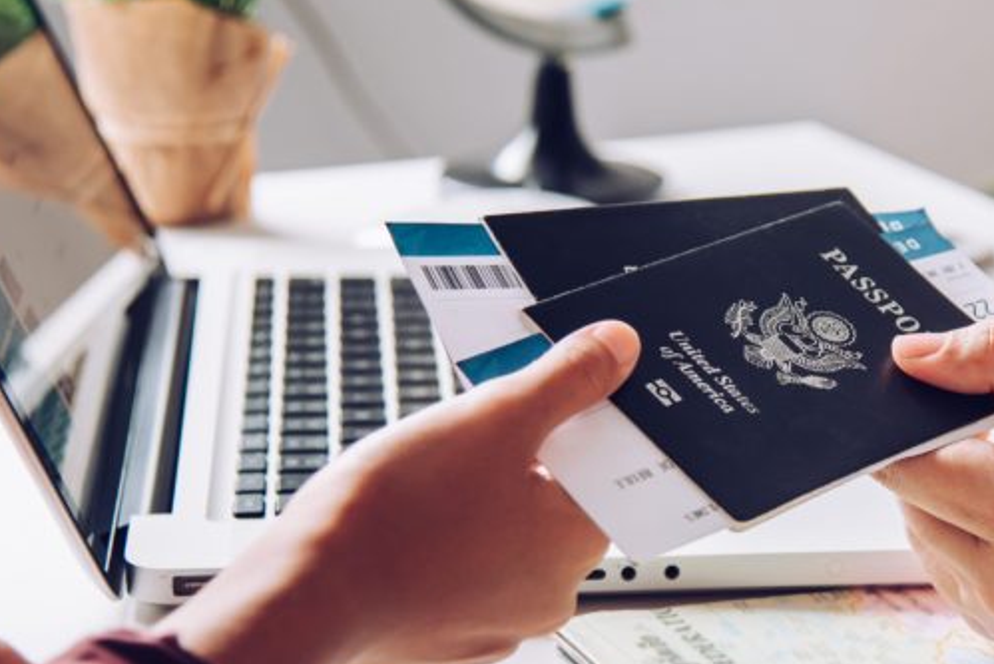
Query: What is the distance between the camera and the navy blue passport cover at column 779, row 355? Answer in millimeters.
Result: Close to 738 millimeters.
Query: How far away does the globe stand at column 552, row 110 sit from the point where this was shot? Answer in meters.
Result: About 1.226 meters from the camera.
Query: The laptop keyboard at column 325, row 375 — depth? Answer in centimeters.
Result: Maybe 89.8 centimeters.
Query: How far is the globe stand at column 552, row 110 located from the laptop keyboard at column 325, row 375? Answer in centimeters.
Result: Looks like 35.5 centimeters.
